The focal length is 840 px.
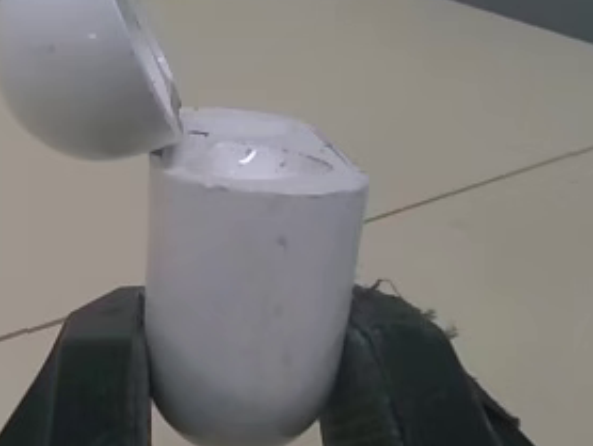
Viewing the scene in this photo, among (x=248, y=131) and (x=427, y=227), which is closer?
(x=248, y=131)

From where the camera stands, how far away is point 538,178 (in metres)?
0.435

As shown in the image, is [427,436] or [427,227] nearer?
[427,436]

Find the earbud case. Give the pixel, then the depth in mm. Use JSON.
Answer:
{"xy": [248, 297], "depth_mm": 75}

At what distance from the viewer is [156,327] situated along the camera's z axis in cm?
7.9

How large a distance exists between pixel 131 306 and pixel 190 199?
14 mm

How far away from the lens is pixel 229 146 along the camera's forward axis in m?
0.079

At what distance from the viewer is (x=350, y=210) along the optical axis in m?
0.077

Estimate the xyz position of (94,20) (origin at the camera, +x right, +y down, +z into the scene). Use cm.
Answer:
(-1.8, -1.8, 7.3)

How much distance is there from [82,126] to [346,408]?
0.036 m

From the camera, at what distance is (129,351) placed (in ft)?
0.239

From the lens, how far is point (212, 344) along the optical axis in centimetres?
7.6

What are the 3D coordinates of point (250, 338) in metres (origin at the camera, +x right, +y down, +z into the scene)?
(-0.004, 0.010, 0.076)

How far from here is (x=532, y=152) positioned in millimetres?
475

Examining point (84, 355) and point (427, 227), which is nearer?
point (84, 355)

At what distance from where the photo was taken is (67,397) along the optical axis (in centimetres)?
6.7
